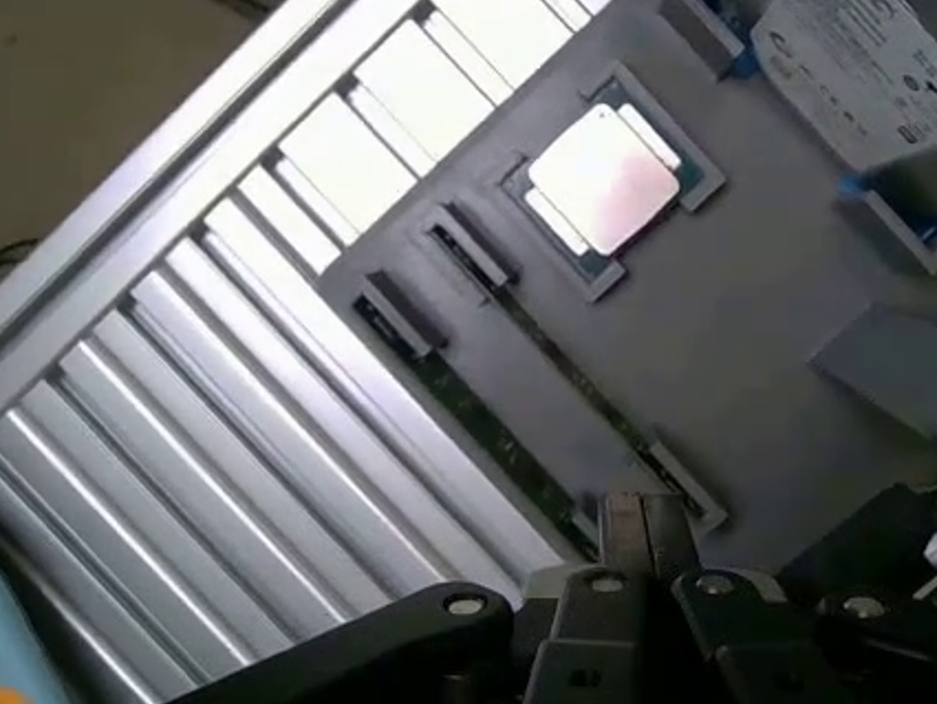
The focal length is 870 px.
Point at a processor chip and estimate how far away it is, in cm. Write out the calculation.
Pixel: (602, 175)
Edge pixels: (561, 135), (645, 225)
Size in pixels = sqrt((645 - 561)^2 + (225 - 135)^2) = 123 px
Actual size: about 4.3 cm
Distance = focal length * actual size / size in pixels = 870 * 4.3 / 123 = 30.4 cm
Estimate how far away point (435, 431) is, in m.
0.329
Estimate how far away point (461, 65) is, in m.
0.325
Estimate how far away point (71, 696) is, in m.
0.313
